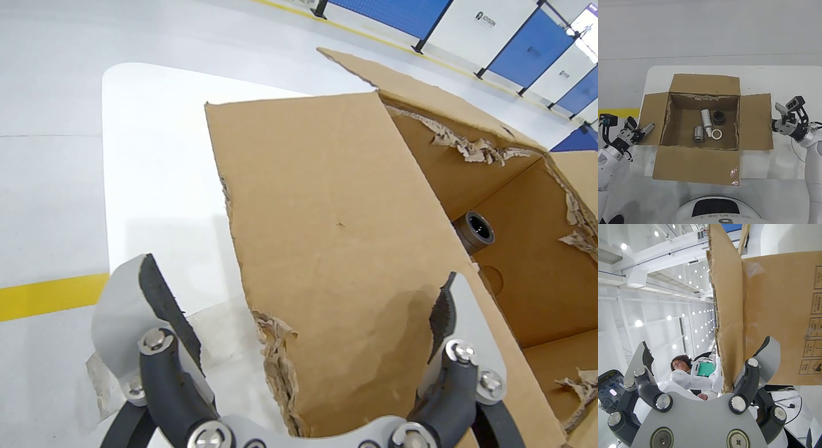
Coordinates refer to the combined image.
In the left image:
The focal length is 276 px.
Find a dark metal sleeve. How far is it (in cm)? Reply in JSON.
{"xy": [475, 230], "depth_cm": 36.0}
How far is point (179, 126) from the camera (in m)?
0.319
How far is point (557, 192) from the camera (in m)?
0.334
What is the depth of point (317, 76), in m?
1.943
